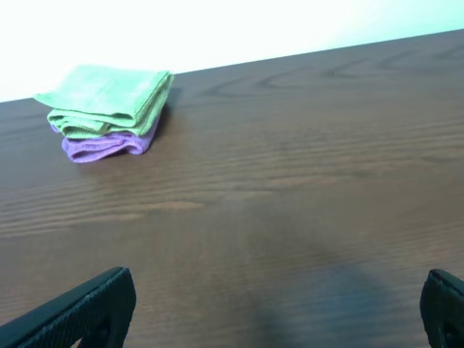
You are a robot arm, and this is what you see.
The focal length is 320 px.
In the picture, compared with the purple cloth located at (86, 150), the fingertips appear lower.
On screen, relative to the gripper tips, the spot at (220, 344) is lower.
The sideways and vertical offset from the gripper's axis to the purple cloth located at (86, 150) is 0.243 m left and 0.077 m down.
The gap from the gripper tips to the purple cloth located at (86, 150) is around 0.396 m.
